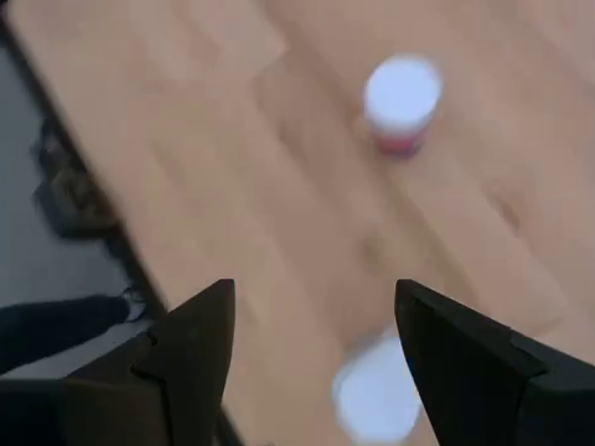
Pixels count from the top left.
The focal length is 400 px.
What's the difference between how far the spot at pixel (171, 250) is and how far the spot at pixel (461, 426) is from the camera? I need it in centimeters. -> 24.5 cm
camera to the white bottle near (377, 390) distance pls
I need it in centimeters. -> 19.8 cm
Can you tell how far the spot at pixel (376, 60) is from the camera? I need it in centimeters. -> 29.8 cm
